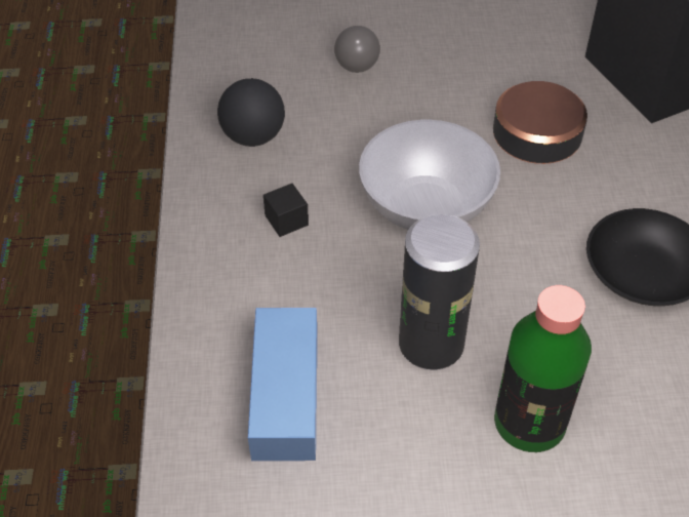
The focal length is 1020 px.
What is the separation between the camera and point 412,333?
0.784 metres

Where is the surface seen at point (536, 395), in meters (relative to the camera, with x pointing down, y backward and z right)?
(0.095, -0.709, 0.133)

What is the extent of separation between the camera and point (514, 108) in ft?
3.143

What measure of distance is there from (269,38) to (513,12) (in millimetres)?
265

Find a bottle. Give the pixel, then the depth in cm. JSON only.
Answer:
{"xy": [543, 372], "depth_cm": 68.8}

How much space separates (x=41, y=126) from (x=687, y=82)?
1431mm

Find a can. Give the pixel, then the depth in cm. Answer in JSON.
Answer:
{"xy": [437, 290], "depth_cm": 73.1}

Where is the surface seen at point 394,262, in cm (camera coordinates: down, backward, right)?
(0.3, -88.6, 4.3)

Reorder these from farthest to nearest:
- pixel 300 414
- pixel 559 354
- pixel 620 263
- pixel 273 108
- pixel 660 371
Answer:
pixel 273 108 > pixel 620 263 > pixel 660 371 > pixel 300 414 > pixel 559 354

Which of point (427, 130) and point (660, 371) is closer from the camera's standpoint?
point (660, 371)

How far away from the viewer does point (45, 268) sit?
5.957 ft

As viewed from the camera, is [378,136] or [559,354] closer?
[559,354]

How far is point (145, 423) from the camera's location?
785 mm

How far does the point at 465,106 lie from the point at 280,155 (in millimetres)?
193

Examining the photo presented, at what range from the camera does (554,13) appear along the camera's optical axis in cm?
110.4

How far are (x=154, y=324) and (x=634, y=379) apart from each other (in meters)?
0.390

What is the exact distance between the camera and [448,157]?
3.082 feet

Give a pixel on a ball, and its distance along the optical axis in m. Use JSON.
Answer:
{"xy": [357, 48], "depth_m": 1.009}

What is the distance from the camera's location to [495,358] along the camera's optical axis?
2.697ft

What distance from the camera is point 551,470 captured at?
29.88 inches

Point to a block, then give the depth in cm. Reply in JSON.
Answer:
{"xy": [286, 209], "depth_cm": 88.6}
